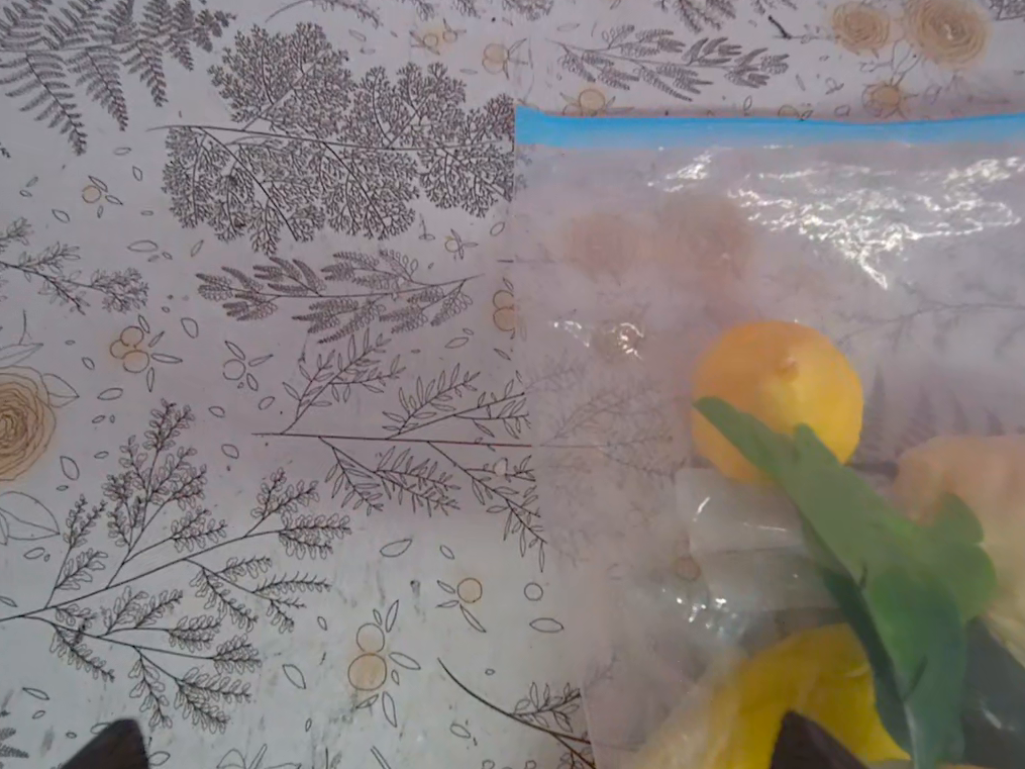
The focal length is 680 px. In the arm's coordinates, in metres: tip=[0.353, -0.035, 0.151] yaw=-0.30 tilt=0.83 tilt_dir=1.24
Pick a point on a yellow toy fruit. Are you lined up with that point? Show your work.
Yellow toy fruit: pixel (775, 368)
Spot straight below the gripper: (443, 696)
Error right in the picture ≈ 0.103 m
Error up in the picture ≈ 0.090 m
Picture right, in the arm's axes = (cos(yaw), sin(yaw)) = (cos(-0.30), sin(-0.30)) = (0.955, -0.296)
Picture up, in the arm's axes = (-sin(yaw), cos(yaw)) = (0.296, 0.955)
Move = error right · picture right + error up · picture up = 0.103 · (0.955, -0.296) + 0.090 · (0.296, 0.955) = (0.125, 0.055) m
Goal = tip + move = (0.353, -0.035) + (0.125, 0.055) = (0.478, 0.020) m
Length of the move = √(0.125² + 0.055²) = 0.137 m
Lined up (within 0.02 m)? 0.137 ≥ 0.02, so no
